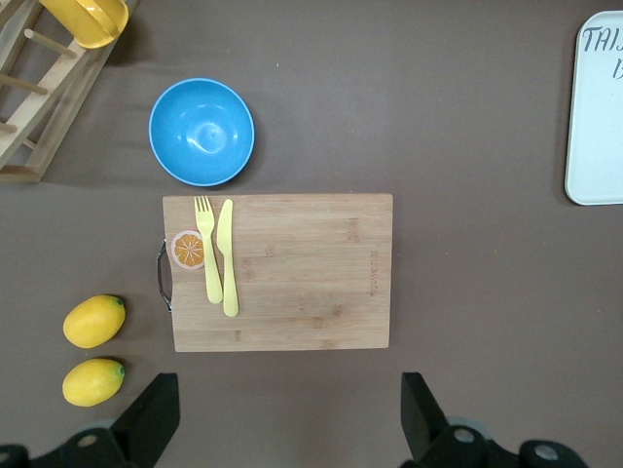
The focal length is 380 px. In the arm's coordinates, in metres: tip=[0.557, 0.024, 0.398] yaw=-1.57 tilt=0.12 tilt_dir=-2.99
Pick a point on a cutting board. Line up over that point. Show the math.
Cutting board: at (293, 268)
Spot straight below the gripper: (302, 226)
Gap right in the picture ~ -0.014 m
Gap up in the picture ~ -0.062 m
Picture right, in the arm's axes = (cos(yaw), sin(yaw)) = (cos(-1.57), sin(-1.57)) = (0.001, -1.000)
Picture up, in the arm's axes = (-sin(yaw), cos(yaw)) = (1.000, 0.001)
Move = gap right * picture right + gap up * picture up = -0.014 * (0.001, -1.000) + (-0.062) * (1.000, 0.001) = (-0.062, 0.014) m
New position = tip + move = (0.557, 0.024) + (-0.062, 0.014) = (0.495, 0.038) m
Distance to move = sqrt((-0.062)**2 + 0.014**2) = 0.064 m
Lined up already (within 0.02 m)? 0.064 >= 0.02, so no
